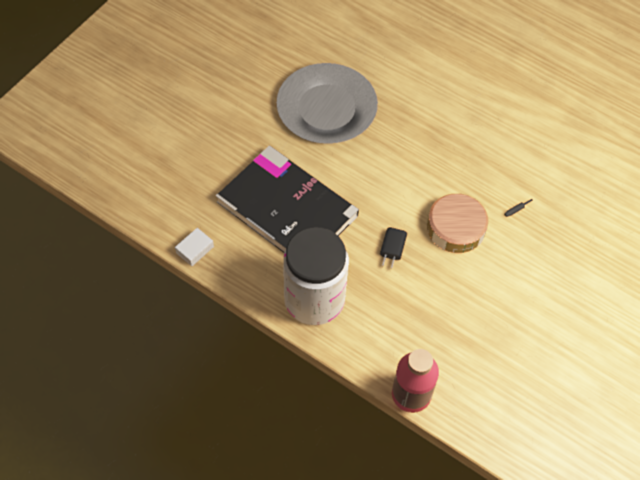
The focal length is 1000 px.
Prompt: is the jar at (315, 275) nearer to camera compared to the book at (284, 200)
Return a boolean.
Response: true

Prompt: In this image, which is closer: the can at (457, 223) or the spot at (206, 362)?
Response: the can at (457, 223)

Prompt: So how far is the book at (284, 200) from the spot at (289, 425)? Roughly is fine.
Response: about 0.8 metres

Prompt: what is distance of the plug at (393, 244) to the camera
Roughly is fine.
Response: about 1.4 metres

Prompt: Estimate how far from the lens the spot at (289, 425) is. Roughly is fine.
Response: about 2.1 metres

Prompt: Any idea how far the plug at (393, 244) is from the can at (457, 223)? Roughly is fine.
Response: about 0.1 metres

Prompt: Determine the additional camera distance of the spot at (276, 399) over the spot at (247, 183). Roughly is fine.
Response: about 0.7 metres

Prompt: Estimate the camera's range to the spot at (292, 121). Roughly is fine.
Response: about 1.5 metres

